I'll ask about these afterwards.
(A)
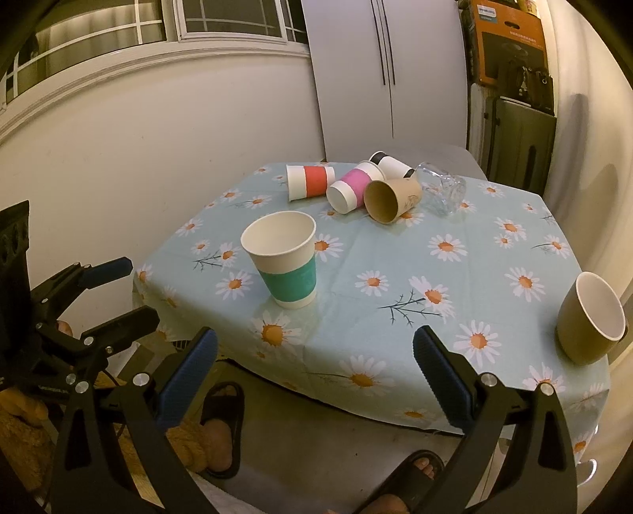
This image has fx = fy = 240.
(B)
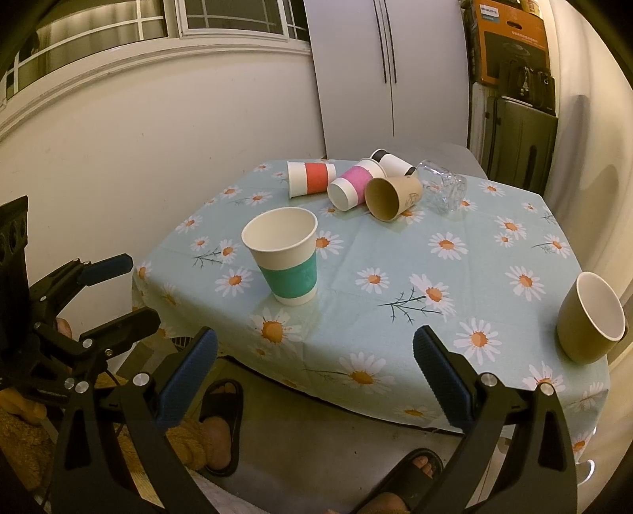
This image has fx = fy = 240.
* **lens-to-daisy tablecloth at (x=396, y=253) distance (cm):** 31.4
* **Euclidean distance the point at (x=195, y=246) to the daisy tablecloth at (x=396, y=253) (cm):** 33.3
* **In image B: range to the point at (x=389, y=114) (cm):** 129.3
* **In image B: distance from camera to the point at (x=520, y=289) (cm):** 22.9
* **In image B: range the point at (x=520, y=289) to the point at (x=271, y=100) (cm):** 130.0
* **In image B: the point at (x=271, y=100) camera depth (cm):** 105.6
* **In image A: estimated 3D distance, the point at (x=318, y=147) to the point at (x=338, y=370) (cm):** 168.1
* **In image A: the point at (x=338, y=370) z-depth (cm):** 22.5
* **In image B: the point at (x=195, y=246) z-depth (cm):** 39.9
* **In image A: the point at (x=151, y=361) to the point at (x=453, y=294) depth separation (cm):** 44.5
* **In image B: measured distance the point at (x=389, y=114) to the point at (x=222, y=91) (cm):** 104.2
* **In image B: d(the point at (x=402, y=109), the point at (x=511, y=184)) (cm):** 81.7
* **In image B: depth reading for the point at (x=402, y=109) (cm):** 123.7
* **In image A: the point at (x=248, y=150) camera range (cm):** 102.3
